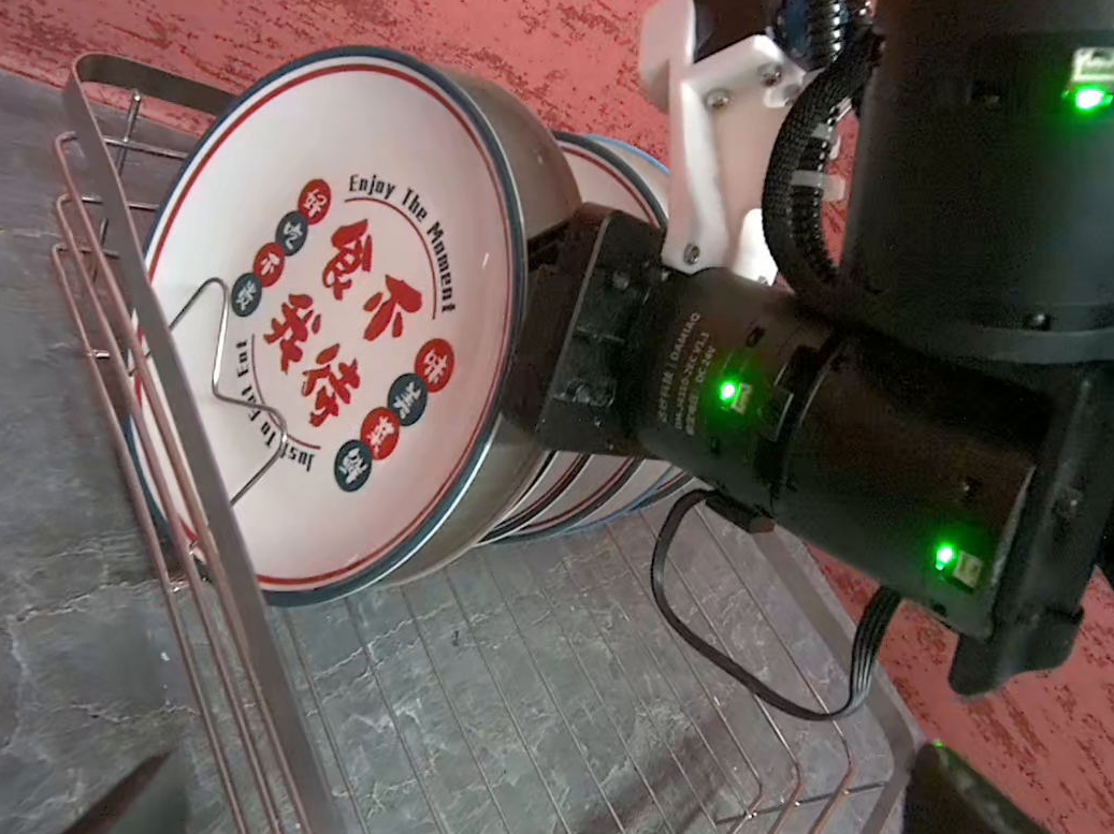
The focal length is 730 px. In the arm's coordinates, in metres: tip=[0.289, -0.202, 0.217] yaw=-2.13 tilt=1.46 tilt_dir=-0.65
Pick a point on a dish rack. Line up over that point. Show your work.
Dish rack: pixel (529, 825)
Where the gripper would land: below the image
Error right in the image ≈ 0.148 m
Error up in the image ≈ 0.115 m
Image right, in the arm's axes = (cos(yaw), sin(yaw)) = (cos(-2.13), sin(-2.13)) = (-0.531, -0.848)
Image up, in the arm's axes = (-sin(yaw), cos(yaw)) = (0.848, -0.531)
Move = error right * image right + error up * image up = 0.148 * (-0.531, -0.848) + 0.115 * (0.848, -0.531) = (0.019, -0.187) m
Target = tip + move = (0.289, -0.202) + (0.019, -0.187) = (0.308, -0.389) m
Length of the move = sqrt(0.019^2 + (-0.187)^2) = 0.188 m
Lined up before the move (within 0.02 m)? 0.188 >= 0.02, so no
